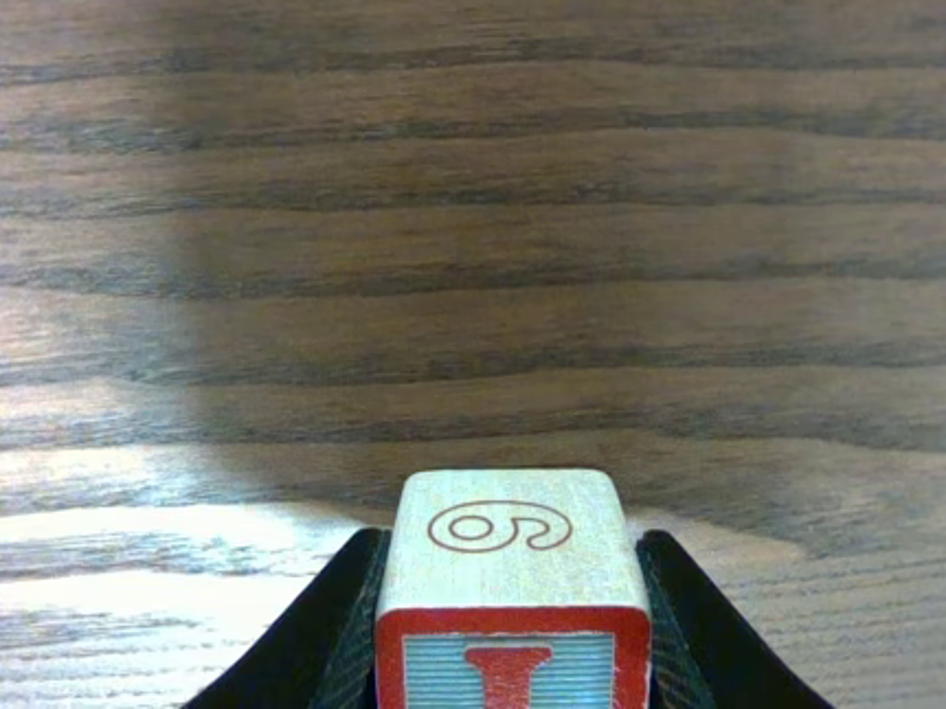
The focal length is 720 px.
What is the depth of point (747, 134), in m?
0.093
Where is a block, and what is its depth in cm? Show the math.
Position in the image: (514, 598)
Edges: (383, 589), (644, 589)
Apparent span = 644 - 383 = 261 px
Actual span ≈ 2.9 cm
Distance from the camera = focal length × actual span / apparent span = 720 × 2.9 / 261 = 8.0 cm
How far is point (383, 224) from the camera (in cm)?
9.4
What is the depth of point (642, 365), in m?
0.101
